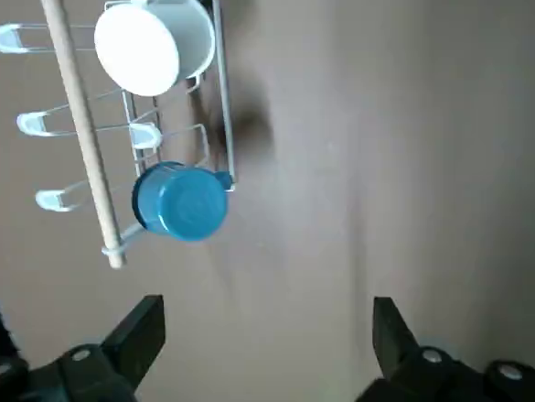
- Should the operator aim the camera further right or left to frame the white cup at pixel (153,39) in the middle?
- left
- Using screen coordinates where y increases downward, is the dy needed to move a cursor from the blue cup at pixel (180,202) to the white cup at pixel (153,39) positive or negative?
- negative
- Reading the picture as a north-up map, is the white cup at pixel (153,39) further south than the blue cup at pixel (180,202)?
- no
